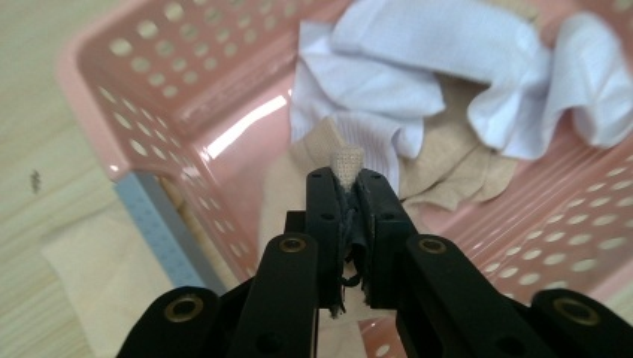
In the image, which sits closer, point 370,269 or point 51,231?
point 370,269

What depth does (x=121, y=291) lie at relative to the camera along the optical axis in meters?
0.206

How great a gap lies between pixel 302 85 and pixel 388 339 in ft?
0.527

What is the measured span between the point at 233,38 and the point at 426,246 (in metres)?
0.172

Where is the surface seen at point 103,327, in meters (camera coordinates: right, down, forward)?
(-0.135, 0.094, 0.203)

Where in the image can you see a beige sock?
(345, 160)

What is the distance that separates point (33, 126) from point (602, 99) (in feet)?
1.230

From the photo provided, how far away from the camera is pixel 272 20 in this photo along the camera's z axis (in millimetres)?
202

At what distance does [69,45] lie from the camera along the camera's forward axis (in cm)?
13.9

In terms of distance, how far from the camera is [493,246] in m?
0.197

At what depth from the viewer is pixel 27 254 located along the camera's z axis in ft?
0.695

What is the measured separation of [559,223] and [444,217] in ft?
0.193

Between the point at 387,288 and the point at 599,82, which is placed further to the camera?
the point at 599,82

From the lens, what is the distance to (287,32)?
217mm

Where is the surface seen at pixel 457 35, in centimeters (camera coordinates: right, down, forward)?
(7.7, -7.9, 17.6)

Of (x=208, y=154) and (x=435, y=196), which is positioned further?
(x=208, y=154)

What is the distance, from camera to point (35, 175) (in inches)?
8.62

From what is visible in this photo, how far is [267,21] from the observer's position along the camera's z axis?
7.90 inches
